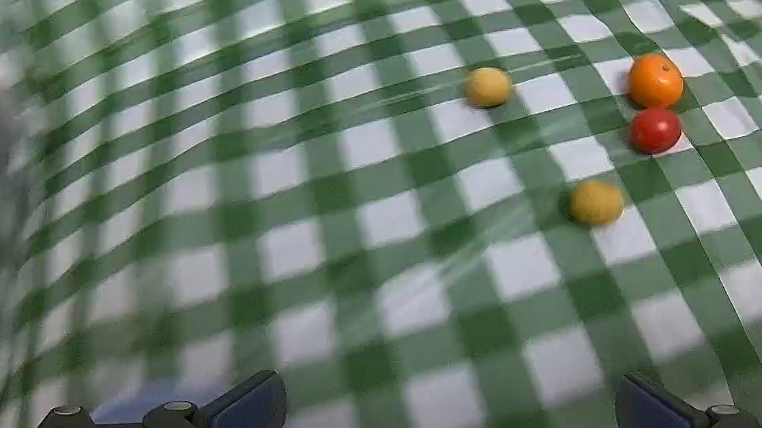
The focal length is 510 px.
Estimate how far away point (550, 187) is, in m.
0.293
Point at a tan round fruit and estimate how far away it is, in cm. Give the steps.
Location: (595, 200)
Opposite edges: (569, 203), (623, 203)
Span in pixels = 623 - 569 = 54 px
Actual span ~ 3.0 cm
Depth = focal length * actual span / span in pixels = 510 * 3.0 / 54 = 28.3 cm
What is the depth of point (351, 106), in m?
0.331
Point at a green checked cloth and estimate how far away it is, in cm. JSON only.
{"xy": [238, 9], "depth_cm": 37.6}
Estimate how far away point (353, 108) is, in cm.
33.0
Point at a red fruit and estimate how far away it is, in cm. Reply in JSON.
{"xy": [655, 129], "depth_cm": 28.7}
